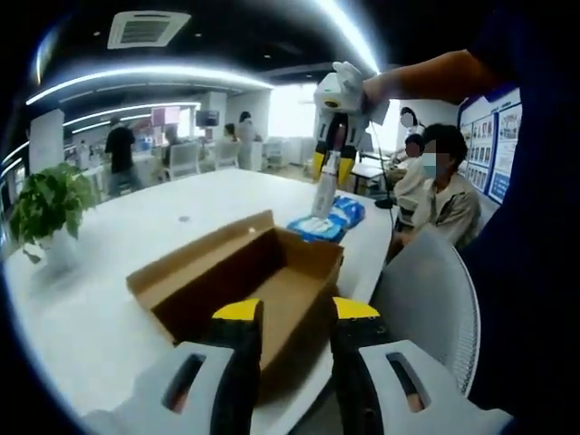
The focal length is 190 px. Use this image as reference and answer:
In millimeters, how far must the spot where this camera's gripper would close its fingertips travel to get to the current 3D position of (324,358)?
192

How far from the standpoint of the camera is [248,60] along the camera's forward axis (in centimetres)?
332.6

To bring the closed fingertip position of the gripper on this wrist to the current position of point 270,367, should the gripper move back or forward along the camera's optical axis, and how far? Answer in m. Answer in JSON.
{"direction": "forward", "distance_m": 0.039}

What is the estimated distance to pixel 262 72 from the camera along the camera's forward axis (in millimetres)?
4098

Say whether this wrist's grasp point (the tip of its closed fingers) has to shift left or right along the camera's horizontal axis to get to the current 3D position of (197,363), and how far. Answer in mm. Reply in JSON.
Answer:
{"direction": "left", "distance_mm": 36}

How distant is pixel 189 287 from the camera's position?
8.93 inches

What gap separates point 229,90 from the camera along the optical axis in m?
4.93

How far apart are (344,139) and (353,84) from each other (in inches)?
4.07

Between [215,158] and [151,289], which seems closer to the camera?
[151,289]

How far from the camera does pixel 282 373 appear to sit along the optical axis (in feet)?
0.65

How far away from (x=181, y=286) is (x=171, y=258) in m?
0.16

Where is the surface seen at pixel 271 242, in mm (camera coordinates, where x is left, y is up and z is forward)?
(54, -55, 394)

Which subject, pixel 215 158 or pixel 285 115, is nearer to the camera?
pixel 215 158

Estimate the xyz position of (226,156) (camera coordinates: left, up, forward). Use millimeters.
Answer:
(1238, 1037, 3068)

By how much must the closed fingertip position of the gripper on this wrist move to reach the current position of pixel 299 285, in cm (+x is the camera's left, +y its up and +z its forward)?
(-0.7, -8.9, 23.9)

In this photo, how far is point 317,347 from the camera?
0.24 m

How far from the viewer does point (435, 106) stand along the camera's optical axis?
9.620 ft

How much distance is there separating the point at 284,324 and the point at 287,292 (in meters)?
0.08

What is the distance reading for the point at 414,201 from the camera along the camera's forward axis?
59.58 inches

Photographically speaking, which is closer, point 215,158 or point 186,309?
point 186,309

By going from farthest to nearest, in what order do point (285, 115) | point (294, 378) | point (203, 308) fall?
1. point (285, 115)
2. point (203, 308)
3. point (294, 378)

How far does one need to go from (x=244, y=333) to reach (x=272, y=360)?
0.443ft

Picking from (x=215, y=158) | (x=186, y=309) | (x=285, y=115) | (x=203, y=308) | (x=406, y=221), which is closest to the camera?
(x=186, y=309)

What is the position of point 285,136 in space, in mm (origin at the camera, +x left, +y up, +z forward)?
(354, 2315, 5246)

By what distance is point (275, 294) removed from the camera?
1.102 feet

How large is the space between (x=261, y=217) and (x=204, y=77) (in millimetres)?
5606

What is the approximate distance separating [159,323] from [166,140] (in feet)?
9.88
